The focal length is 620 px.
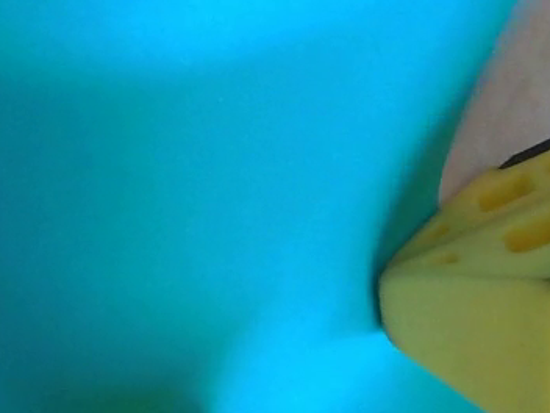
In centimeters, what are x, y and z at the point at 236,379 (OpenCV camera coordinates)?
(-0.6, 2.7, 9.4)

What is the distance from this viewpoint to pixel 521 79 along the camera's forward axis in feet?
0.485

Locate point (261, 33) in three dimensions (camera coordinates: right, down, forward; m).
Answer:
(-0.002, -0.025, 0.092)

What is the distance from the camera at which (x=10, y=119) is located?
68mm

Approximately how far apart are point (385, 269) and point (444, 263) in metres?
0.012

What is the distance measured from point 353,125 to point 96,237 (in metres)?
0.051

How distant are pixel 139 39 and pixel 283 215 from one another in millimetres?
36

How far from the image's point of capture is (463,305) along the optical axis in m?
0.102

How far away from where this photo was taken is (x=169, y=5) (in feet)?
0.265

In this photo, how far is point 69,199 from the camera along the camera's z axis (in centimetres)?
7.4

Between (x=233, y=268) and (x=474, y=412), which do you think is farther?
(x=474, y=412)

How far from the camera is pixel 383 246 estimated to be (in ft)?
0.386

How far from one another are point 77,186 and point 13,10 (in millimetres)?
21

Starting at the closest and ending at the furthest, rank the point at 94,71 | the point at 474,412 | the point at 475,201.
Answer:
the point at 94,71 < the point at 475,201 < the point at 474,412

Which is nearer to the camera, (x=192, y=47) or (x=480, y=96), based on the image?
(x=192, y=47)

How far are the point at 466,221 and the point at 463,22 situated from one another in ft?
0.135

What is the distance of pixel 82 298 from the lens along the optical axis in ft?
0.247

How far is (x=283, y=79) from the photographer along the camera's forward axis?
0.315 feet

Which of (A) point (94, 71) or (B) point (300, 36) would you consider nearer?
(A) point (94, 71)

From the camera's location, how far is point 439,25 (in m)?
0.124

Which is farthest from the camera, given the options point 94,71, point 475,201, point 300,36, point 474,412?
point 474,412

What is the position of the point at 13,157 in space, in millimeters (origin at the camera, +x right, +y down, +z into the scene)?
(-30, -6, 69)

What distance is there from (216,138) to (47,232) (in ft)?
0.092
